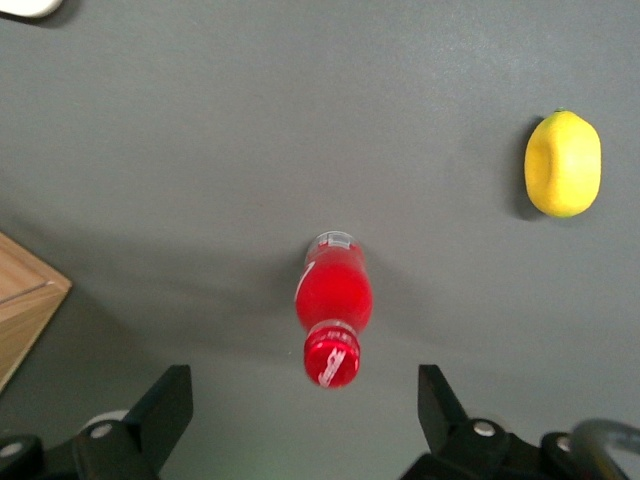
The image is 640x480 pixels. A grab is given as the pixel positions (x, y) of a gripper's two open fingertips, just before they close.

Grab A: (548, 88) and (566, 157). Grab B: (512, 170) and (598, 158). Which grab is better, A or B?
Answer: B

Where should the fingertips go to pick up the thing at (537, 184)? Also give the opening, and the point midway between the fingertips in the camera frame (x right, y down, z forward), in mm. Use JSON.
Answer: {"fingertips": [[507, 163], [605, 162]], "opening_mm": 83, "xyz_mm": [195, -65, 321]}

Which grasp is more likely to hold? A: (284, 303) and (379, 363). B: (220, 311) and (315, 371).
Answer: A

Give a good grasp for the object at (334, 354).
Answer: [[286, 335], [376, 333]]

